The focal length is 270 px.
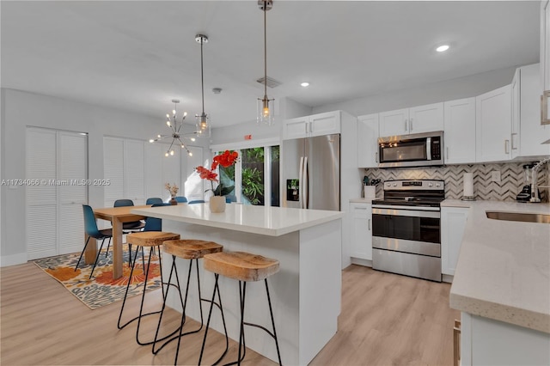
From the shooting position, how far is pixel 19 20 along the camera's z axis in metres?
2.33

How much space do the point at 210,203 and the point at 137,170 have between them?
4018 millimetres

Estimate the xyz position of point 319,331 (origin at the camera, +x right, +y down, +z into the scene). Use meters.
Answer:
(0.31, 1.04, 1.89)

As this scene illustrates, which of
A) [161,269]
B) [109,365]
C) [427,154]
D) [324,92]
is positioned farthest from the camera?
[324,92]

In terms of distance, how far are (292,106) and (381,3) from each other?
8.08 ft

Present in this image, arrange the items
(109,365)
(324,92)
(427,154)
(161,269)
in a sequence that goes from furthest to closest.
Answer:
(324,92), (427,154), (161,269), (109,365)

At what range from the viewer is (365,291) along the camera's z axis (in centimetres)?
292

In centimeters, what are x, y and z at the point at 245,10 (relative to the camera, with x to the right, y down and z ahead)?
(-24, -141, 220)

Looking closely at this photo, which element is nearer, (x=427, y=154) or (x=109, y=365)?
(x=109, y=365)

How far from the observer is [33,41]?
2.67m

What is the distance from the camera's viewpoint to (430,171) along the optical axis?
3766 millimetres

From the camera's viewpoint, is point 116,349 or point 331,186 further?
point 331,186

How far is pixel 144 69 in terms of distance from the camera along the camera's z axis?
331cm

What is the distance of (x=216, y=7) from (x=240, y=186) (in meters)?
4.63

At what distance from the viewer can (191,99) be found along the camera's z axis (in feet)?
14.8

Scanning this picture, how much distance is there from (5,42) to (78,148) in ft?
7.60

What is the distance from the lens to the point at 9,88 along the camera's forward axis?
396 cm

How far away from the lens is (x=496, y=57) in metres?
3.02

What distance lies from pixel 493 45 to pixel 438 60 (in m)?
0.49

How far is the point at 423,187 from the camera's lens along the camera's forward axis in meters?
3.79

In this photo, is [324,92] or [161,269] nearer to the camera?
[161,269]

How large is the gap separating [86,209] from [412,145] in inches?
178

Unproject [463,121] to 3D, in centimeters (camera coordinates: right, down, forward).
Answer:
(231, -75, 329)
